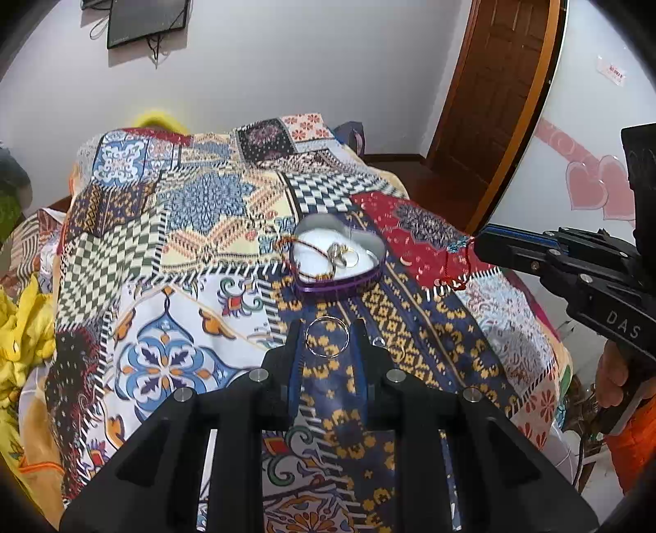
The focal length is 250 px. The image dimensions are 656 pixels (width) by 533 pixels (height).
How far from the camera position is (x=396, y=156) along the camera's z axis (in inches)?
76.96

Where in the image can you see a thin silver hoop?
(327, 337)

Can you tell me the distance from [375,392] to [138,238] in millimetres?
309

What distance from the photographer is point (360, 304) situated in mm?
245

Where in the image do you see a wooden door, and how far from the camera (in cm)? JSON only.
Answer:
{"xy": [492, 94], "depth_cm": 119.6}

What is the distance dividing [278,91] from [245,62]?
0.266m

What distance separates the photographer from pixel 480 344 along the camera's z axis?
21.1cm

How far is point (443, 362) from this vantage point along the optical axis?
20.2cm

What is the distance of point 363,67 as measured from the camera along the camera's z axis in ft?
3.986

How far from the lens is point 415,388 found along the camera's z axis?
71 millimetres

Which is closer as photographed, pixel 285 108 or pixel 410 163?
pixel 285 108

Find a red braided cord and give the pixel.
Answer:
[457,283]

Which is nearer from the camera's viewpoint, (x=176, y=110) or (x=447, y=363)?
(x=447, y=363)

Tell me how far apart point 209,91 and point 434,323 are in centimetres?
138.1

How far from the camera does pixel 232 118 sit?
3.716 feet

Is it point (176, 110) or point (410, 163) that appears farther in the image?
point (410, 163)

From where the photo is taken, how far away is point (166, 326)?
0.175 metres

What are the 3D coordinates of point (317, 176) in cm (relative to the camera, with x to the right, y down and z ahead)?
(-1.9, -14.2, 39.3)

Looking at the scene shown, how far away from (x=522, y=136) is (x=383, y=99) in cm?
104.3

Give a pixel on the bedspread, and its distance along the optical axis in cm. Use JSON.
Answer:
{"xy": [185, 254], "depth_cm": 24.4}

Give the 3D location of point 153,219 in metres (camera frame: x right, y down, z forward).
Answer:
(-0.225, -0.058, 0.264)

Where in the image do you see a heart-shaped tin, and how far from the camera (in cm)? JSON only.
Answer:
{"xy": [340, 287], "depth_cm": 22.9}
